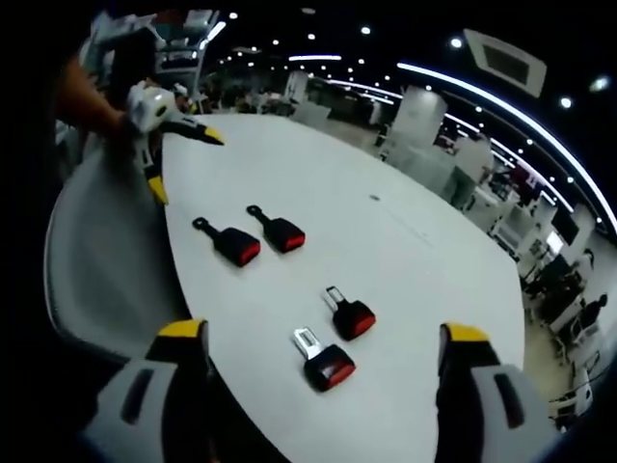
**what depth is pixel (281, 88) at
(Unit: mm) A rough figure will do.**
4563 mm or so.

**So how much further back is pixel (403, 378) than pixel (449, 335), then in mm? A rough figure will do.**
Looks like 135 mm.

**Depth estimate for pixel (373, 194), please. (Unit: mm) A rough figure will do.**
Looks like 696 mm.

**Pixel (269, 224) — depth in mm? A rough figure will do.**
I'd estimate 374 mm.

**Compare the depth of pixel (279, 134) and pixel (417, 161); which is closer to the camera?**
It looks like pixel (279, 134) is nearer.

